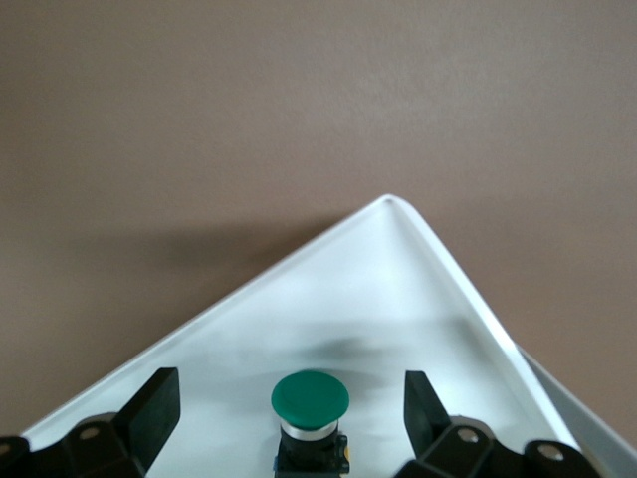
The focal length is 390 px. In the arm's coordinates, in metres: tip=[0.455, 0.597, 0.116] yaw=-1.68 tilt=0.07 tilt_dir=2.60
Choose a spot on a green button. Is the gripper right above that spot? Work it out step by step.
Green button: pixel (311, 398)
Where the gripper would land: (301, 344)
Gap right in the image: about 0.005 m
Gap up in the image: about -0.022 m
Image right, in the arm's axes = (cos(yaw), sin(yaw)) = (cos(-1.68), sin(-1.68)) = (-0.109, -0.994)
Image up, in the arm's axes = (-sin(yaw), cos(yaw)) = (0.994, -0.109)
Move = gap right * image right + gap up * image up = 0.005 * (-0.109, -0.994) + (-0.022) * (0.994, -0.109) = (-0.022, -0.003) m
Goal = tip + move = (0.455, 0.597) + (-0.022, -0.003) = (0.433, 0.594) m
Distance to move = sqrt((-0.022)^2 + (-0.003)^2) = 0.022 m
Lined up (within 0.02 m)? 0.022 >= 0.02, so no
